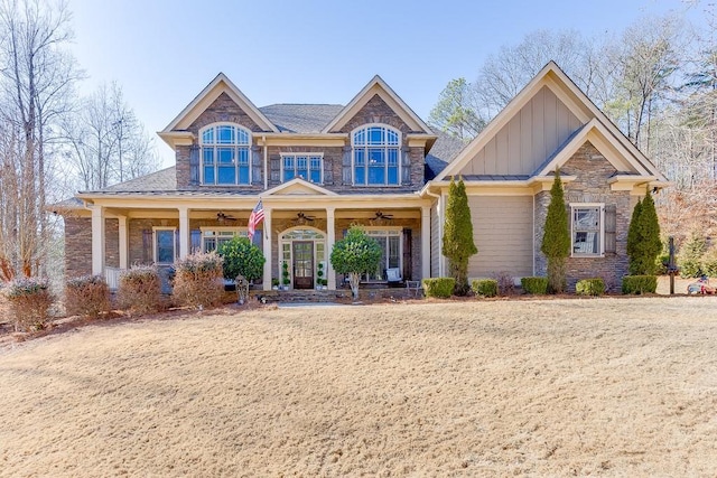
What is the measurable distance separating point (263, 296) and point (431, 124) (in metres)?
21.0

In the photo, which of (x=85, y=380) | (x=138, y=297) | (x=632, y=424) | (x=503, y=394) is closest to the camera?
(x=632, y=424)

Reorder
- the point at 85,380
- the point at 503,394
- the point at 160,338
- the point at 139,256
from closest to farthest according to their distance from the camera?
the point at 503,394, the point at 85,380, the point at 160,338, the point at 139,256

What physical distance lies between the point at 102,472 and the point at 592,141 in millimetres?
12415

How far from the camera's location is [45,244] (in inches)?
543

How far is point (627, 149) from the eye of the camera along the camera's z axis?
427 inches

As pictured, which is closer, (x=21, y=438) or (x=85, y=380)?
(x=21, y=438)

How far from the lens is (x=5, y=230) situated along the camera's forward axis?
12.6 m

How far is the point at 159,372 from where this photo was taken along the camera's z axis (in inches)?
220

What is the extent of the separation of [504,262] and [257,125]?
9508 mm

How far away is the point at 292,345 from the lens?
632 centimetres

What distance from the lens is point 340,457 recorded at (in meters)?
3.67

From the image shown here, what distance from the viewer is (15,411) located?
5004 mm

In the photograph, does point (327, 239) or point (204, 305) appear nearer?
point (204, 305)

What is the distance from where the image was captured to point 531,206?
1136 cm

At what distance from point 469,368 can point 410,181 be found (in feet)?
31.1

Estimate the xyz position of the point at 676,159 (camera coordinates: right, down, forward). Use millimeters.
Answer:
(13324, -3337, 16281)

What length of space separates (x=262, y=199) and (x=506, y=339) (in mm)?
8858

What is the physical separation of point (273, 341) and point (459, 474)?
12.9 feet

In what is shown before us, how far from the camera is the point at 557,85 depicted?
38.4ft

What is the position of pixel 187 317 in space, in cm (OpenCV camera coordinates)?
(-382, 175, 867)

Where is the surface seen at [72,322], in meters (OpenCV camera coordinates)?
(-6.90, 2.03, 9.36)

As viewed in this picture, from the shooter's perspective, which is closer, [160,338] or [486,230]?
[160,338]
